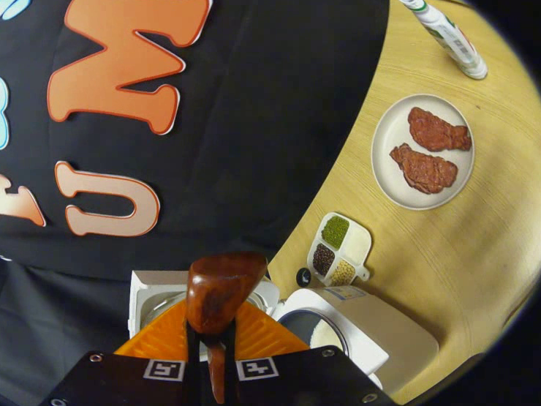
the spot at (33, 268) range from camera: 49.8cm
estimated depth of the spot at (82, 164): 40.6cm
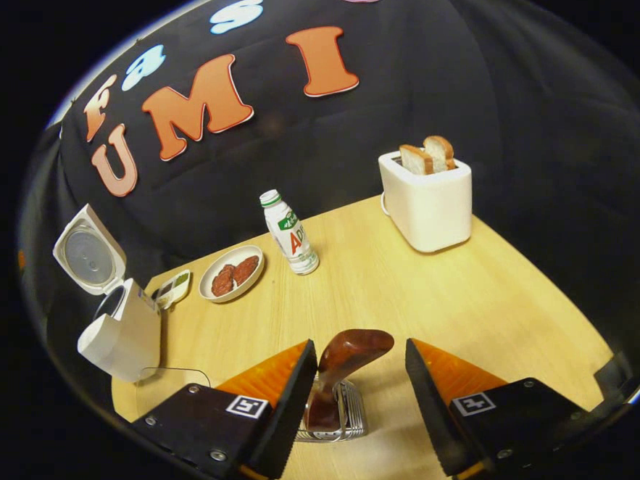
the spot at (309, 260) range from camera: 45.1cm
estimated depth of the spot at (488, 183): 64.9cm
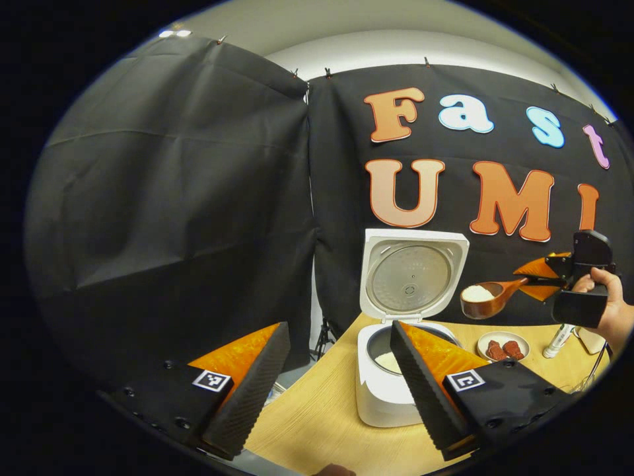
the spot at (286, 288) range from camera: 88.2cm
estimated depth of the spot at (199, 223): 53.1cm
